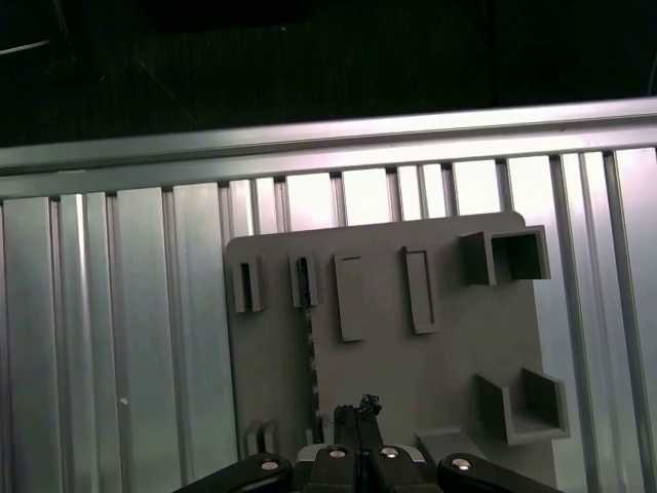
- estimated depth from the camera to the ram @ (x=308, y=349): 27 centimetres.
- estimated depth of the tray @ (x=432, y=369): 27 centimetres.
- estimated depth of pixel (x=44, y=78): 111 centimetres.
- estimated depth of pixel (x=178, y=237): 28 centimetres.
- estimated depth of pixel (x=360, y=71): 111 centimetres.
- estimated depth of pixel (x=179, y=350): 28 centimetres.
